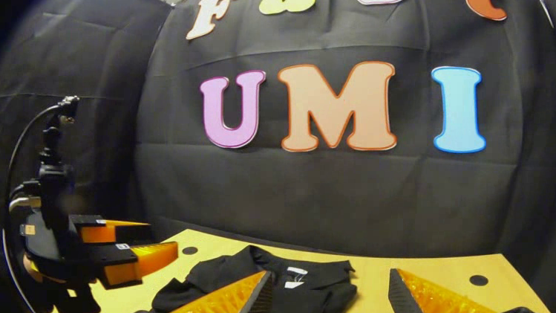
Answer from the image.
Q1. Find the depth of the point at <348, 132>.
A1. 76.9 cm

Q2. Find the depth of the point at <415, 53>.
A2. 67.6 cm

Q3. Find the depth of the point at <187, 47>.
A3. 103.9 cm

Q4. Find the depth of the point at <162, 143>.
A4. 108.4 cm

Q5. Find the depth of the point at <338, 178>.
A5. 78.5 cm

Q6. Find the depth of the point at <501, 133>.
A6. 56.3 cm

